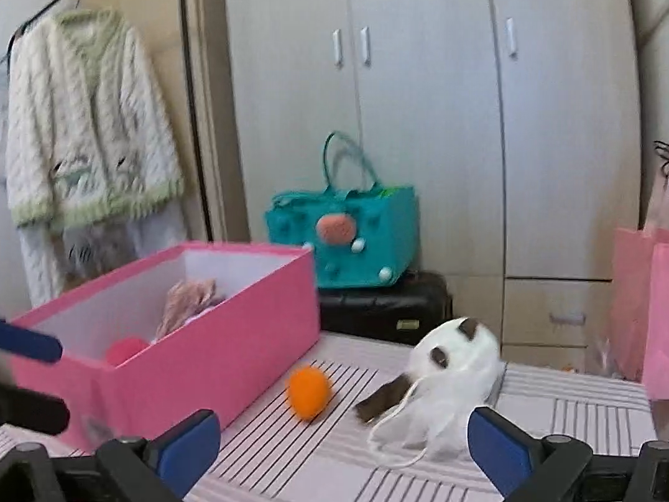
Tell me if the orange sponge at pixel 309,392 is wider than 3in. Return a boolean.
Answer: false
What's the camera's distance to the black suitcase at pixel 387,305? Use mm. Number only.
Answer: 1016
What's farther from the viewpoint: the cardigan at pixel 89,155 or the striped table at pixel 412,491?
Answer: cardigan
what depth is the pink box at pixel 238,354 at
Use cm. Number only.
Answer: 40.0
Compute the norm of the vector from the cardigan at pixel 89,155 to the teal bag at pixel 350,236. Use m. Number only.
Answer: 0.769
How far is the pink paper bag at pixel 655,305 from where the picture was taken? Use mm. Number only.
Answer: 606
